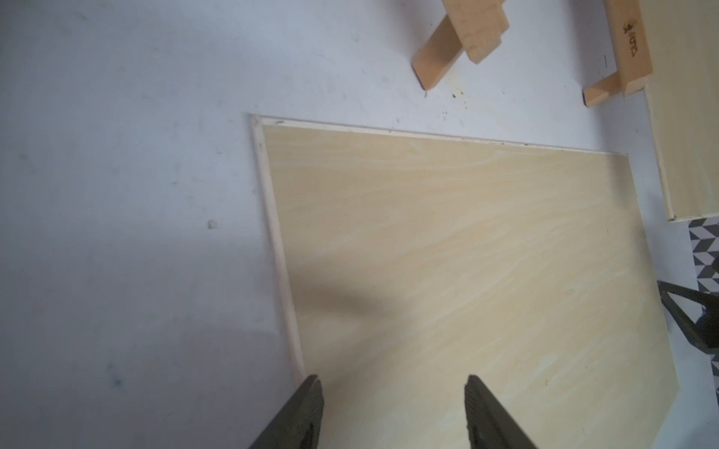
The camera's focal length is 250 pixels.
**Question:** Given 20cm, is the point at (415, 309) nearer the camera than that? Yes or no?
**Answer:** Yes

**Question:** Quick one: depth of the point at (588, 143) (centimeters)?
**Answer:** I'd estimate 31.2cm.

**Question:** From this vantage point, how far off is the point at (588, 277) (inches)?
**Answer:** Its depth is about 9.7in.

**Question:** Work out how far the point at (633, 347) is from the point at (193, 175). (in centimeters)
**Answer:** Just about 42.6cm.

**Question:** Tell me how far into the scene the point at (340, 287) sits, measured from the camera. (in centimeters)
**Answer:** Close to 12.5cm.

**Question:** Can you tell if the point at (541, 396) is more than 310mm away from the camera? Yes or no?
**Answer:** No

